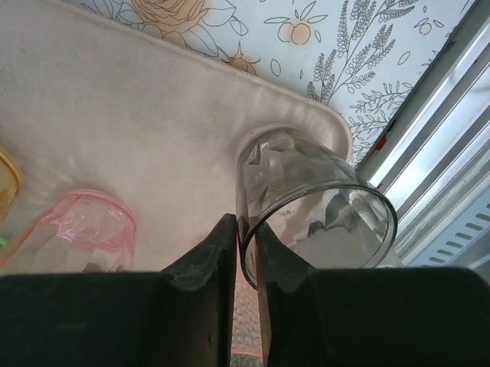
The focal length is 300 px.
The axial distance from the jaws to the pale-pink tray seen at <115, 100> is 7 cm.
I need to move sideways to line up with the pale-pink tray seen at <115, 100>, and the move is 8 cm to the left.
